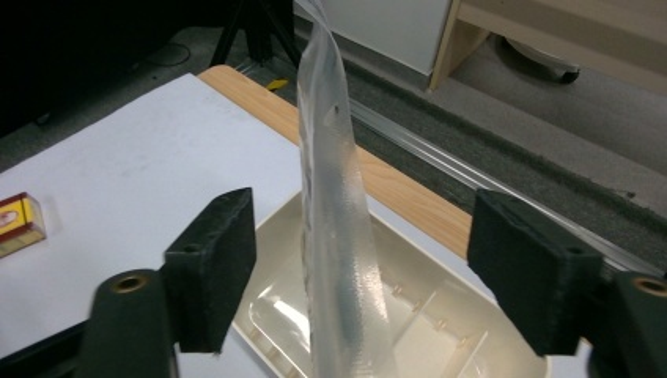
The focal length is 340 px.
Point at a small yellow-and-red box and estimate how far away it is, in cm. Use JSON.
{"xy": [21, 221], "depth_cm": 37.1}
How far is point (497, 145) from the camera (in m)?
1.300
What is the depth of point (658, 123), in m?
1.350
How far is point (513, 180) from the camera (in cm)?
120.2
